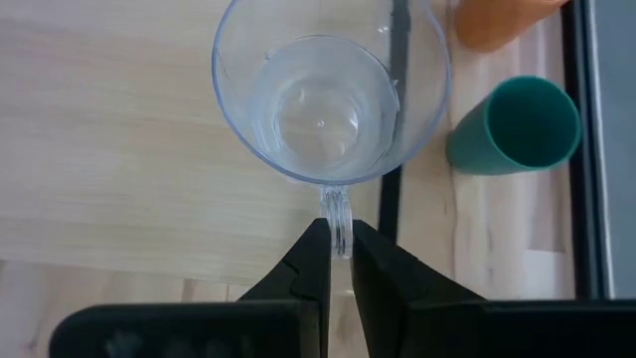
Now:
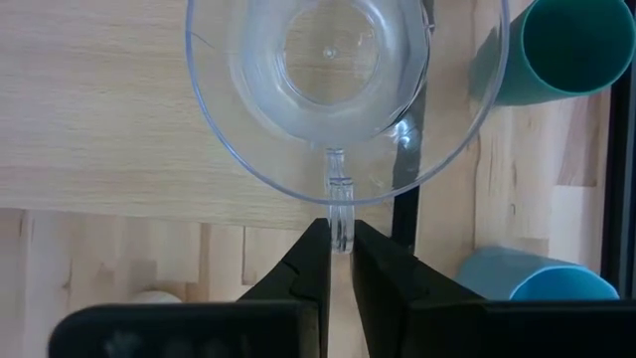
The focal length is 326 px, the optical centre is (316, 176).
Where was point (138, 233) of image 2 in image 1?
[120, 288]
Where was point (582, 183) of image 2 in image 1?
[552, 249]
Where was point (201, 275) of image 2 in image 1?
hidden
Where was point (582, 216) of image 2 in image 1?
[555, 281]
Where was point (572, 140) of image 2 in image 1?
[540, 208]
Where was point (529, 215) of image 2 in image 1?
[505, 279]
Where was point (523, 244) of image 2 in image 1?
hidden
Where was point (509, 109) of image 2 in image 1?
[480, 179]
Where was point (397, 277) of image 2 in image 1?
on the gripper
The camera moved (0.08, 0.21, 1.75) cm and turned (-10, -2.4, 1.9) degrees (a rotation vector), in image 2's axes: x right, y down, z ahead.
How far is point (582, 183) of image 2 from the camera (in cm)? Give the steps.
Same point in image 1: (552, 249)
Lens distortion: small
Without the rotation = (552, 249) rotated by (10, 2.4, -1.9) degrees = (569, 184)
Parallax in x = 569 - 582 = -13 px
Pixels from centre = 569 - 316 = 253 px
Depth = (focal length * move right - pixels from centre * move ahead) / parallax = (326 * 0.08 - 253 * 1.75) / (-13) = (26.08 - 442.75) / (-13) = -416.67 / (-13) = 32.1 cm
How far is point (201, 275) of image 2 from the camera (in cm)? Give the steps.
Same point in image 1: hidden, so can't triangulate
Depth by eye: about 32.8 cm
